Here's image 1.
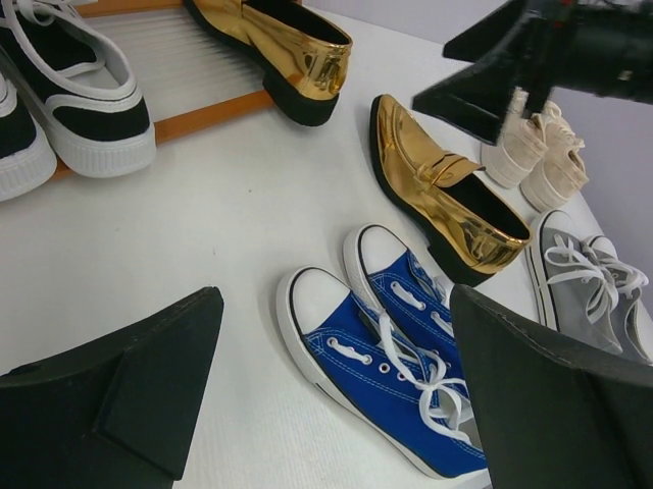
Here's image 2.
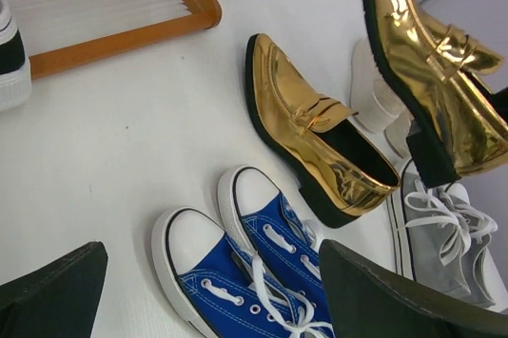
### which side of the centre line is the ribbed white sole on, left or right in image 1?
left

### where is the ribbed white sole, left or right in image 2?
left

